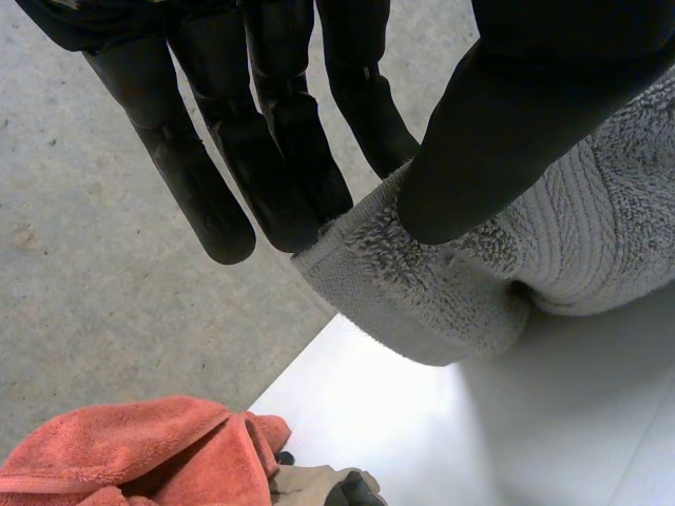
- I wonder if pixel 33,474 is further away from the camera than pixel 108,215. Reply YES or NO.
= NO.
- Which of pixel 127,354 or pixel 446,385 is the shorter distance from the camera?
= pixel 446,385
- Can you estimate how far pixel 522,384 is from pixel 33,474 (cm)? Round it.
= 33
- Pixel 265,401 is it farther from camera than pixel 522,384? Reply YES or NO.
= YES.
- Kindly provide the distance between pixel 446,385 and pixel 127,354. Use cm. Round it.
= 48
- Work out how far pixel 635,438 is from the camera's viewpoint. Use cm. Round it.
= 20
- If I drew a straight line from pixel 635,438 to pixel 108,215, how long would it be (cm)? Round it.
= 66
